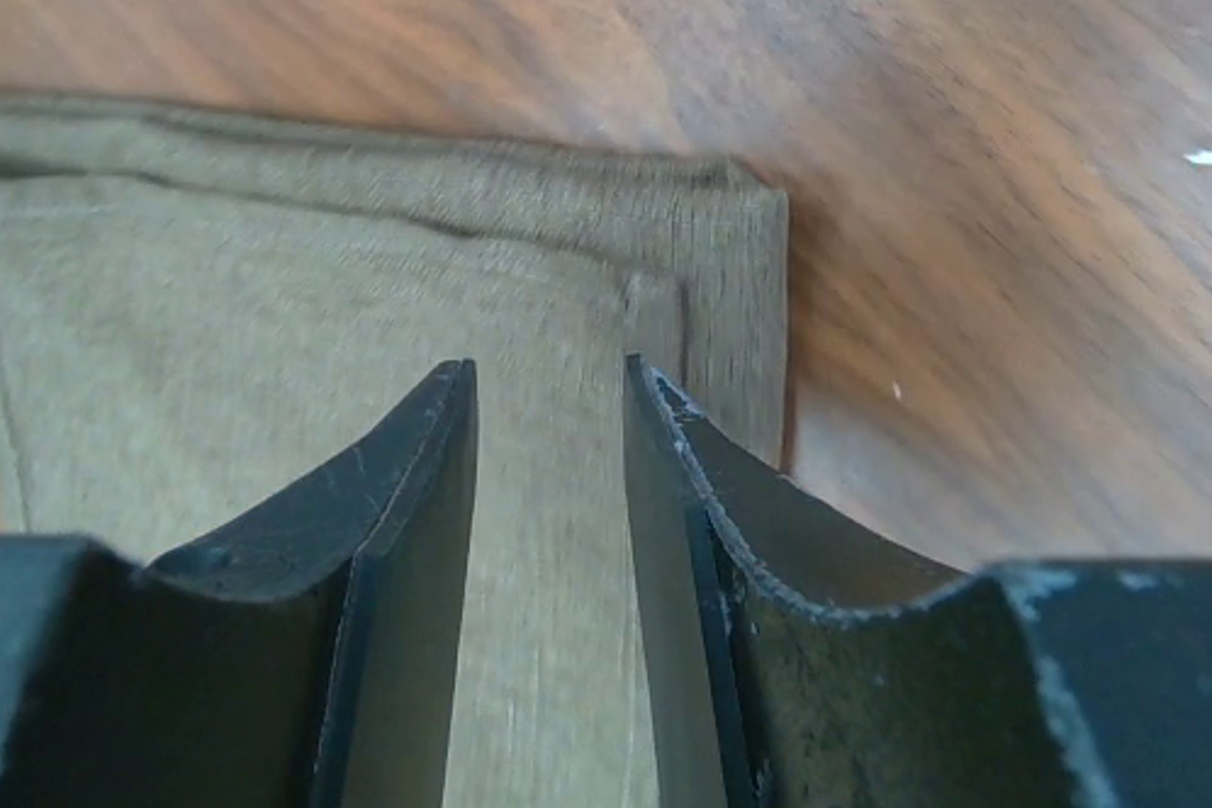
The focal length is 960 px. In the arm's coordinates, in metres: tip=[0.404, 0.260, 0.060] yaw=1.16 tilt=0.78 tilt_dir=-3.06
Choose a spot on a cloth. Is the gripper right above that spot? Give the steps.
Cloth: at (208, 293)
Spot straight below the gripper: (638, 317)
Offset right in the image: about -0.114 m
Offset up in the image: about -0.007 m, ignoring height (the point only appears above the landing spot because of the viewpoint)
Image right, in the arm's axes = (cos(yaw), sin(yaw)) = (cos(1.16), sin(1.16)) = (0.399, 0.917)
Image up, in the arm's axes = (-sin(yaw), cos(yaw)) = (-0.917, 0.399)
Move = offset right * image right + offset up * image up = -0.114 * (0.399, 0.917) + (-0.007) * (-0.917, 0.399) = (-0.039, -0.107) m
Target = tip + move = (0.404, 0.260) + (-0.039, -0.107) = (0.365, 0.153) m
Length of the move = sqrt((-0.039)^2 + (-0.107)^2) = 0.114 m
Lined up (within 0.02 m)? 0.114 >= 0.02, so no
